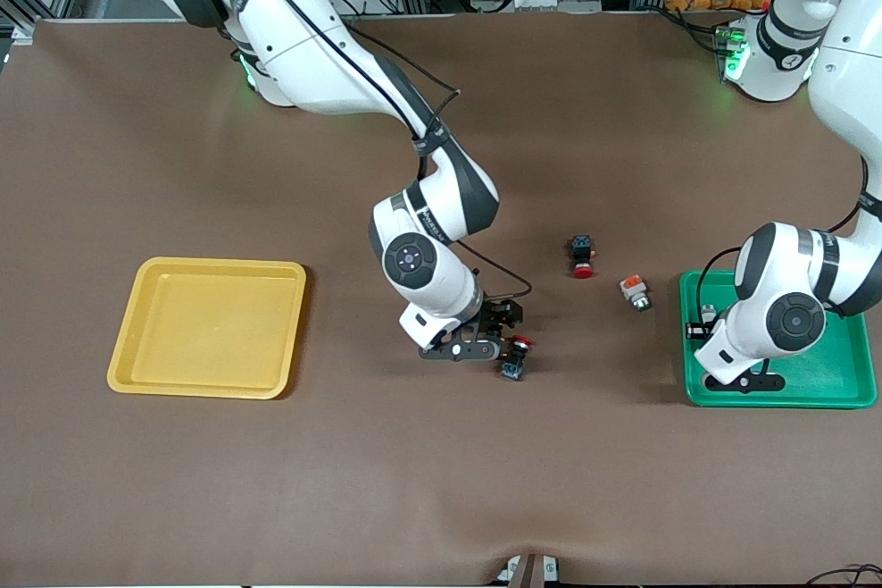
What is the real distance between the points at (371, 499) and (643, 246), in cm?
68.4
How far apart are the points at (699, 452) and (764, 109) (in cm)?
74.5
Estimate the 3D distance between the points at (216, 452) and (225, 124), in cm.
69.1
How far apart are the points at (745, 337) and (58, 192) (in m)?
1.362
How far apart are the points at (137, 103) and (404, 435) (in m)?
0.969
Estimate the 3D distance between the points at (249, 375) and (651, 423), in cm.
73.9
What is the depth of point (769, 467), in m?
1.004
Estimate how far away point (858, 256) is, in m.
0.725
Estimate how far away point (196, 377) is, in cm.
107.3
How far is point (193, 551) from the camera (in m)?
0.974
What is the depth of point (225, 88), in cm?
129.1
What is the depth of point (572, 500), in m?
0.989
